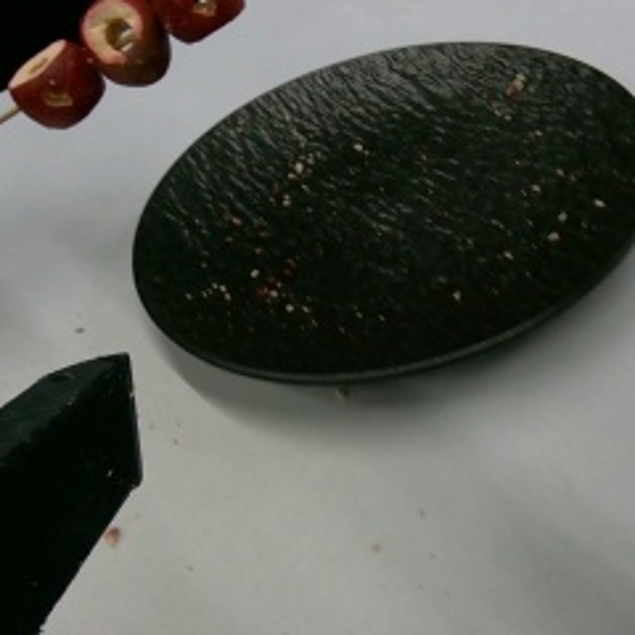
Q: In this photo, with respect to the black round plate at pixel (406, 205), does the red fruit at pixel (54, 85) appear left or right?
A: left
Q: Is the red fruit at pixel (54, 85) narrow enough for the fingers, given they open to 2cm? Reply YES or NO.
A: NO
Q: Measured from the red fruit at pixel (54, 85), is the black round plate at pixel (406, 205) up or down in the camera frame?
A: down
